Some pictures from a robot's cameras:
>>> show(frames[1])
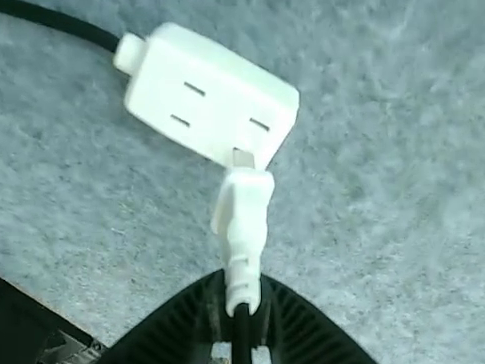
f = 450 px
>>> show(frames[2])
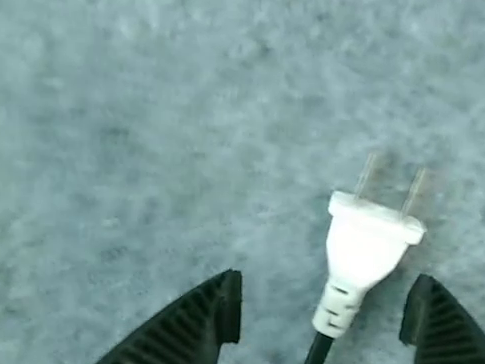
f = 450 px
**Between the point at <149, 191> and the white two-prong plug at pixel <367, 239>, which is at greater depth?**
the point at <149, 191>

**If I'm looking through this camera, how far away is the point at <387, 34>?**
10.6 centimetres

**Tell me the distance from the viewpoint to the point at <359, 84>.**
11.1 centimetres

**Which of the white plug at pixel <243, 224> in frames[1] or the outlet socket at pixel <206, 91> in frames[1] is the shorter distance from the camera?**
the white plug

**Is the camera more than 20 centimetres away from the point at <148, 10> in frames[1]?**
no

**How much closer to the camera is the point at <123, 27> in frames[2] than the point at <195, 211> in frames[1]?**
5.7 centimetres

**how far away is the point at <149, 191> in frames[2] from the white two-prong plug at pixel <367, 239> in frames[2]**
6.7 centimetres

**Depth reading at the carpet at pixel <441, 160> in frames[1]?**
15.4 centimetres

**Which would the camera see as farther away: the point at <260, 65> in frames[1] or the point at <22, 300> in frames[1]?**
the point at <22, 300> in frames[1]

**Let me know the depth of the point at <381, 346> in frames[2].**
13.1 centimetres

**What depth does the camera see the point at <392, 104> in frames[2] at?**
11.0 centimetres

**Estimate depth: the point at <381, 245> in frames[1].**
18.0 centimetres

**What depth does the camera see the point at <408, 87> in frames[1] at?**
14.2 centimetres

